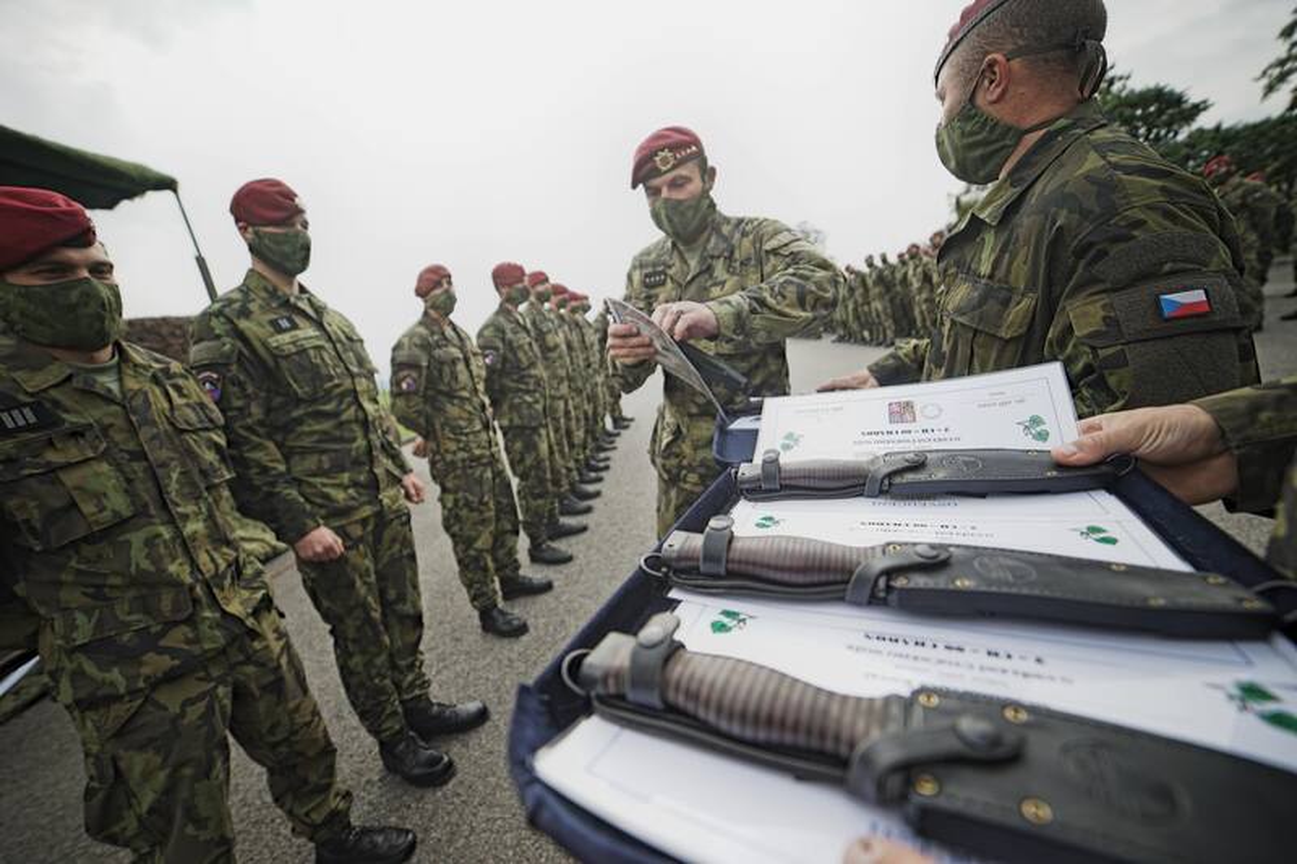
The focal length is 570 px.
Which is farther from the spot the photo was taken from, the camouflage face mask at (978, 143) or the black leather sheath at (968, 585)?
camouflage face mask
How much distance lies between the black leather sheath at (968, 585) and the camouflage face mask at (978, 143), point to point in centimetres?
56.8
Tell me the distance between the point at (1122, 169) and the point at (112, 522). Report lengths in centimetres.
111.8
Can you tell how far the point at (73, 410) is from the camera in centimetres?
66.2
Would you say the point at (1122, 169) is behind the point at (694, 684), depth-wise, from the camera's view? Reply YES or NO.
YES
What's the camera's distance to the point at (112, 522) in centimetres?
65.4
